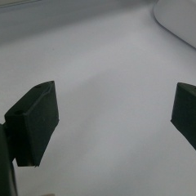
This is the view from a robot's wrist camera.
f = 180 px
How distant is the point at (70, 29) from the point at (153, 116), in inches? Tell me briefly.
Somewhere around 5.4 inches.
What is the depth value of the point at (146, 126), in inches? Tell me briefly.
Approximately 7.3 inches.
Give the depth of the point at (153, 116) relative to the camera. I need it in inches. Tell me briefly.
Depth: 7.6 inches.
When you look at this picture and think about how far things are from the camera, which would you say is nearer, the point at (86, 179) or the point at (70, 29)? Tell me briefly.
That's the point at (86, 179).
How far is the point at (146, 126) to the point at (80, 23), in inches? Tell me briefly.
About 5.7 inches apart.
Of the point at (80, 23) and the point at (122, 111), which one is farther from the camera? Tell me briefly.
The point at (80, 23) sits farther back.
Tell me how far into the scene the point at (87, 51) sits, measured from the camera. I need it in inches. Tell me briefly.
The point at (87, 51) sits about 7.9 inches away.
How far apart, point to point, are the point at (87, 51) and the point at (122, 111), in inches? Tell me briefly.
roughly 3.1 inches
